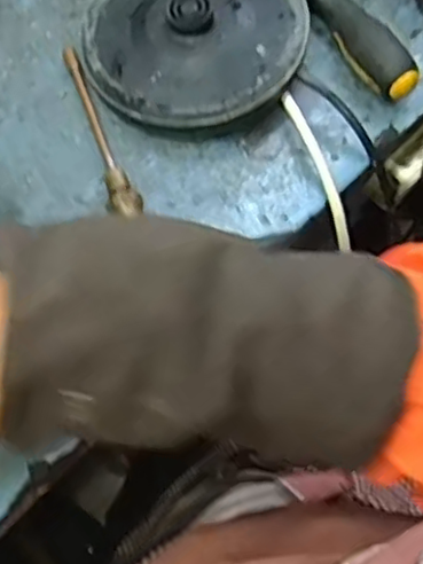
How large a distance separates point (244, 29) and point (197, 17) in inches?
1.23

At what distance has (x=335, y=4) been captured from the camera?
1.709 feet

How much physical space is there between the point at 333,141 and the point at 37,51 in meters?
0.21

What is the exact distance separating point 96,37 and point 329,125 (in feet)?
0.54

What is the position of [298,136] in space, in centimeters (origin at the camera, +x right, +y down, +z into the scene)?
(5.6, -9.3, 49.6)

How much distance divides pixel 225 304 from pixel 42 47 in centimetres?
27.5

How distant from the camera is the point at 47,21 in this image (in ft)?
1.74

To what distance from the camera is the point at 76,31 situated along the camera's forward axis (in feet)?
1.70

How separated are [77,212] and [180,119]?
8.6cm

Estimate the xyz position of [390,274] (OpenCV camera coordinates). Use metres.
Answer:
(0.086, -0.004, 0.377)

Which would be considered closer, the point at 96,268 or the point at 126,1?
the point at 96,268

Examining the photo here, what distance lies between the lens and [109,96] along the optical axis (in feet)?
1.60

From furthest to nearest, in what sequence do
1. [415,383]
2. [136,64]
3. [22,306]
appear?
[136,64], [415,383], [22,306]

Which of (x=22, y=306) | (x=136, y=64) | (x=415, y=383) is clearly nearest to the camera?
(x=22, y=306)

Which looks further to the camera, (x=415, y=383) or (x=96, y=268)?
(x=415, y=383)

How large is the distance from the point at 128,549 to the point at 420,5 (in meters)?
0.52

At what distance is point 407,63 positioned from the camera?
493 mm

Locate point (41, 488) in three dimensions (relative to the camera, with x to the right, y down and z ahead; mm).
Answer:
(-90, 108, 408)

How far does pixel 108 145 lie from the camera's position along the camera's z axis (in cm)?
48.5

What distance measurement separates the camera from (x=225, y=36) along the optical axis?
0.49 metres

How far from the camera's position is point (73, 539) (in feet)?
3.35

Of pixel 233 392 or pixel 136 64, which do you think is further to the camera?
pixel 136 64

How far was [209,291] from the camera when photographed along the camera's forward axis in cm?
33.1
